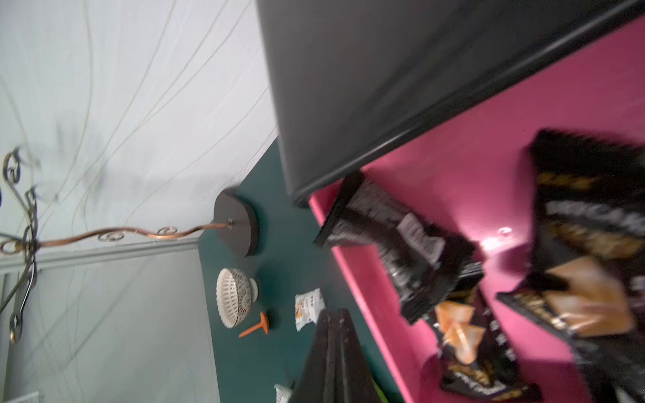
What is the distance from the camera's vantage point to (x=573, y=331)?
0.282 ft

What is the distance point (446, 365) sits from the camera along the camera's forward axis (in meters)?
0.136

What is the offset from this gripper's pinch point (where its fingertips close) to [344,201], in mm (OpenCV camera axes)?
(10, -48, 41)

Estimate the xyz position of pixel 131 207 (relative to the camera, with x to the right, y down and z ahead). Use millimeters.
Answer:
(-466, 24, 533)

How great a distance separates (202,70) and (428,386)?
424 millimetres

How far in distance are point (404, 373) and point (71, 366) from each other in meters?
0.816

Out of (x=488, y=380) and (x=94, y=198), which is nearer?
(x=488, y=380)

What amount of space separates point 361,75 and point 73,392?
0.884 m

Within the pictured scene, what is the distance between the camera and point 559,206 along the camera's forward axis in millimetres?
91

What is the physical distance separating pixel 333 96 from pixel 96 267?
2.802ft

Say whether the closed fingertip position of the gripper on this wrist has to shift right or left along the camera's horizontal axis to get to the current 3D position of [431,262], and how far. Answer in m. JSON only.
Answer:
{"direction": "right", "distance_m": 0.055}

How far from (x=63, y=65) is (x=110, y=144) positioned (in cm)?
13.7

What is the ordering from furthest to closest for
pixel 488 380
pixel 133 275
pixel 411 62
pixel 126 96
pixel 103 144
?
pixel 133 275, pixel 103 144, pixel 126 96, pixel 488 380, pixel 411 62

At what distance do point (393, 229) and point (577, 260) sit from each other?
0.072 m

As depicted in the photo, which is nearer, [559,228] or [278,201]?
[559,228]

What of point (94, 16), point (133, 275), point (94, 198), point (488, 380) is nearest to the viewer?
point (488, 380)

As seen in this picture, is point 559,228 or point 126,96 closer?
point 559,228

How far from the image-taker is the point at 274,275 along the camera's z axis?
1.500 feet

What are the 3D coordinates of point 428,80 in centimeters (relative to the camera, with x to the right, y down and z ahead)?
(3.5, -3.8, 8.0)

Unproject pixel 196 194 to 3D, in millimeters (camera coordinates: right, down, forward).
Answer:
(-343, -5, 585)

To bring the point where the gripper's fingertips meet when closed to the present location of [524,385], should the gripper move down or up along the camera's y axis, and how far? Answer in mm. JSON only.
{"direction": "down", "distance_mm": 40}

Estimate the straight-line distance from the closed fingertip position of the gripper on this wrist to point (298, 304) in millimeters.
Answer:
313

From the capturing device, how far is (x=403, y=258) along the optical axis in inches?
4.84

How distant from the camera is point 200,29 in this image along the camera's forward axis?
28.7 cm

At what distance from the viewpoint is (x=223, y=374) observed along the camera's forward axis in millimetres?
604

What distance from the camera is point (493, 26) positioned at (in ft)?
0.223

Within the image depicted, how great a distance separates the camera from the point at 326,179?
111 mm
